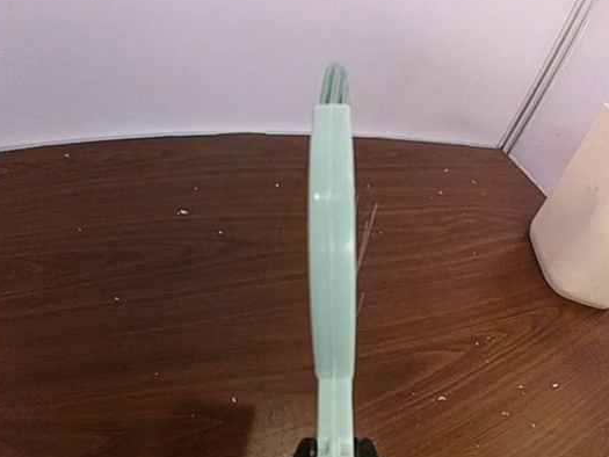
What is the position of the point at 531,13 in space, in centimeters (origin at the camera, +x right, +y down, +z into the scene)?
(45.8, -45.6, 63.0)

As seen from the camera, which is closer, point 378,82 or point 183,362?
point 183,362

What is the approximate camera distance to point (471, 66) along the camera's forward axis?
2.267 feet

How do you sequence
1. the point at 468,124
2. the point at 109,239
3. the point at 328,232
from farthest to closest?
the point at 468,124 > the point at 109,239 > the point at 328,232

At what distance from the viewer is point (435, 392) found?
1.161 feet

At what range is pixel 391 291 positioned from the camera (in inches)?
17.36

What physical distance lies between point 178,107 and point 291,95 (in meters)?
0.18

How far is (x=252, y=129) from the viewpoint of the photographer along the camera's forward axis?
0.63m

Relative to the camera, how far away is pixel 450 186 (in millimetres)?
653

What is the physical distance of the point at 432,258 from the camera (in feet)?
1.64

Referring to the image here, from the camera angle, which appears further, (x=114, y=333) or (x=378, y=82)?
(x=378, y=82)

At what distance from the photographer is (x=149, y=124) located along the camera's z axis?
563 mm

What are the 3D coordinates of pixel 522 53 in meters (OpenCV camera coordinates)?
(0.465, -0.390, 0.703)

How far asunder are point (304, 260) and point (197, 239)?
0.12 metres

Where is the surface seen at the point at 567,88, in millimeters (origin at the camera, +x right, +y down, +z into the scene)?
(598, -335, 721)

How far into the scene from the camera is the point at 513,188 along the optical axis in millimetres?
723

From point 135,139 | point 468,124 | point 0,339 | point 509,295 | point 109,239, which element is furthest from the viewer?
point 468,124

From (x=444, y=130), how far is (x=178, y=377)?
717 mm

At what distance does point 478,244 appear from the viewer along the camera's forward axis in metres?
0.55

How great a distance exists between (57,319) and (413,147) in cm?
64.7

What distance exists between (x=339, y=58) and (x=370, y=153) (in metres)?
0.17

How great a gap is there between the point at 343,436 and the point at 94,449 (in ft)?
0.90

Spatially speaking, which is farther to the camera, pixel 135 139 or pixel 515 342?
pixel 135 139
